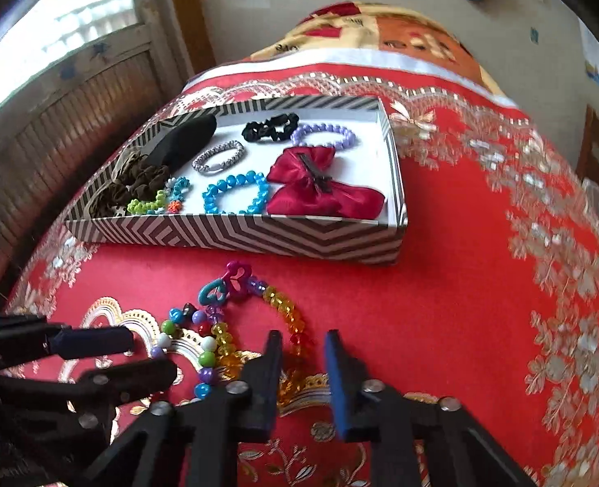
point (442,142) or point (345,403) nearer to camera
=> Point (345,403).
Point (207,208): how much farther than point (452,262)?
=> Around 50 millimetres.
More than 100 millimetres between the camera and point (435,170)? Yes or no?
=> Yes.
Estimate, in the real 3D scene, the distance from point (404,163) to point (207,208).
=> Around 184 millimetres.
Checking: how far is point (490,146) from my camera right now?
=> Around 248 millimetres.
